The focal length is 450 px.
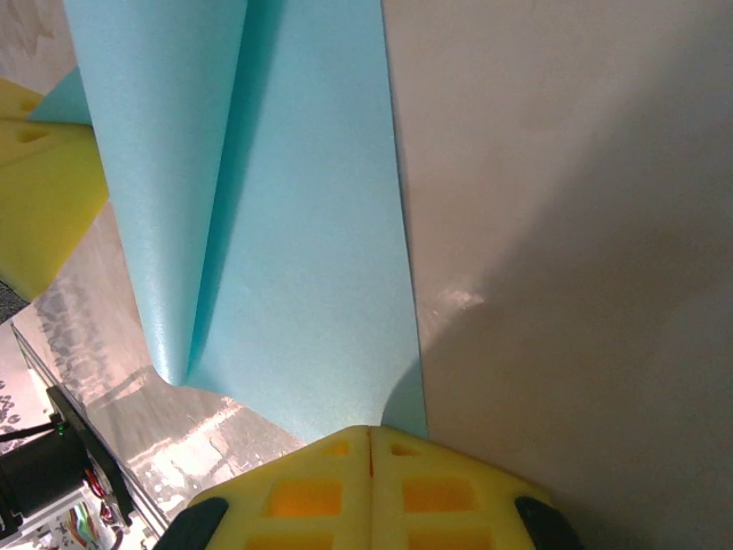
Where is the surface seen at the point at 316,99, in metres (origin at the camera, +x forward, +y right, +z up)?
(0.072, -0.008, 0.029)

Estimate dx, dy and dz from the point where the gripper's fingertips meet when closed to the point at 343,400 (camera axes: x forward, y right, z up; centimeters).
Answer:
(0.3, -0.6, 0.9)

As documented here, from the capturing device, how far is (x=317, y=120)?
0.074 m

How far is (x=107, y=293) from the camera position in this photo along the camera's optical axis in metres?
0.207

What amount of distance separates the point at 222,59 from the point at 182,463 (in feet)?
0.656

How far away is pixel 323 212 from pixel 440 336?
1.18 inches

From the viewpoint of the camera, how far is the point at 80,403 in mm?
403

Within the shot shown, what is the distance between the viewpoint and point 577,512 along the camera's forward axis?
64 millimetres

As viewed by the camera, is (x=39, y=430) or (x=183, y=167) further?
(x=39, y=430)

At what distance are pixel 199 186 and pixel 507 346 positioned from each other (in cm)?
6.3

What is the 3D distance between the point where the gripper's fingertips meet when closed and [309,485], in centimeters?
2.4

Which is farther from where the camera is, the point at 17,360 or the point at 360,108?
the point at 17,360

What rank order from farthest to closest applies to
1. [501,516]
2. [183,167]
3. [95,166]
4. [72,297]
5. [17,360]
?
1. [17,360]
2. [72,297]
3. [95,166]
4. [183,167]
5. [501,516]

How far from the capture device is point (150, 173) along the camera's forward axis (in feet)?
0.265

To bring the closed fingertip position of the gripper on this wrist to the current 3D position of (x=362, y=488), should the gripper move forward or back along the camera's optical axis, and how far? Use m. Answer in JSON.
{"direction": "back", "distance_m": 0.027}

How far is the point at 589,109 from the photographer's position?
0.151ft

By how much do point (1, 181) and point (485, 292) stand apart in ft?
0.309

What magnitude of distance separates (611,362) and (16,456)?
1.675 ft

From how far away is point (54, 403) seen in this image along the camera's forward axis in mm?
475

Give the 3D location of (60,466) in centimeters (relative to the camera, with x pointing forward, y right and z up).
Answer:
(40.9, -28.1, -17.2)

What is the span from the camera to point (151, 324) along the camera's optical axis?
0.124 m

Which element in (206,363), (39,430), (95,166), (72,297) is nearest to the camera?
(95,166)

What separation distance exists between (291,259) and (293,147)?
2.3 centimetres

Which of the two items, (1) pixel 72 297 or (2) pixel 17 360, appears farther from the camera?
(2) pixel 17 360

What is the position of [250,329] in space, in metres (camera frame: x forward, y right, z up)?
(0.116, -0.030, -0.013)

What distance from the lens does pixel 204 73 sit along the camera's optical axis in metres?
0.070

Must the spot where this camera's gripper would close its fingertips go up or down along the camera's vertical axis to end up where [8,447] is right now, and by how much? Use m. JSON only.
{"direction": "down", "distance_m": 0.120}
